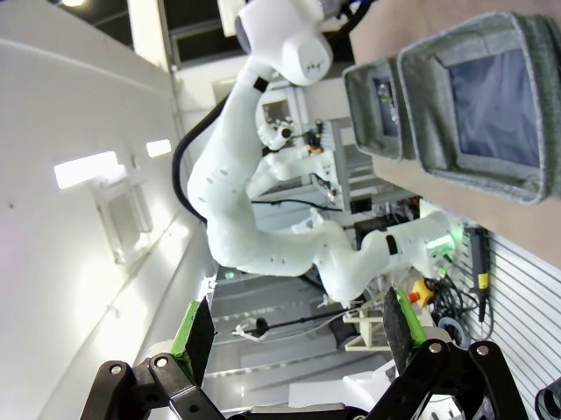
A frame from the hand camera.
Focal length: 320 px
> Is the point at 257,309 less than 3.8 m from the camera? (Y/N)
N
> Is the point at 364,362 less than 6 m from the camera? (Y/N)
Y
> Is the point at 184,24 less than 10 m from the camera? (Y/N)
Y
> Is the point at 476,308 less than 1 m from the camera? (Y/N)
Y
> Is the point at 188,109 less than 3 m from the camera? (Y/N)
N
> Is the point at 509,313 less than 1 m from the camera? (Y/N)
Y
